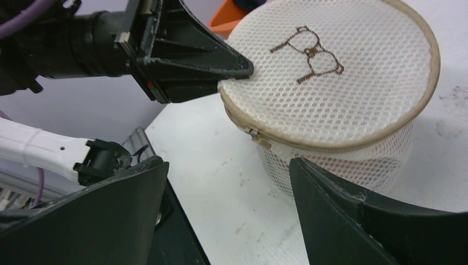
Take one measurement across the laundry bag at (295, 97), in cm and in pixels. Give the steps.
Actual size ≈ 14.0 cm
Endpoints: (221, 97), (430, 97)
Apparent size = 430 − 221 = 209 px
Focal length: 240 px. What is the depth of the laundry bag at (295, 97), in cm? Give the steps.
Distance from the camera = focal length × actual size ÷ apparent size = 240 × 14.0 ÷ 209 = 16.1 cm
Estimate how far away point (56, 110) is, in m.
0.621
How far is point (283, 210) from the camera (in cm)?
30.8
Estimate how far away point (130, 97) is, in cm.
69.7
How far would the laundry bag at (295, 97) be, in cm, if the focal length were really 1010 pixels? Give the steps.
Distance from the camera = focal length × actual size ÷ apparent size = 1010 × 14.0 ÷ 209 = 67.7 cm
